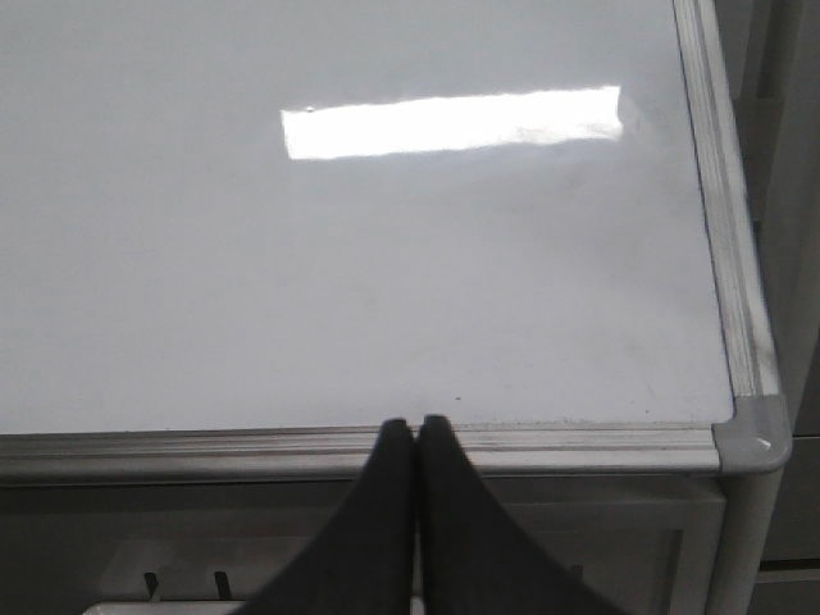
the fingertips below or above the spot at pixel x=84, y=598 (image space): Above
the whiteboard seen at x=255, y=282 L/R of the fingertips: Left
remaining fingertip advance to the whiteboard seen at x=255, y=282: 17.6 cm
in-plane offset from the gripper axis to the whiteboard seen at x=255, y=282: 7.2 cm to the left, 2.6 cm down
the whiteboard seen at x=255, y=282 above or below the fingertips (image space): Above
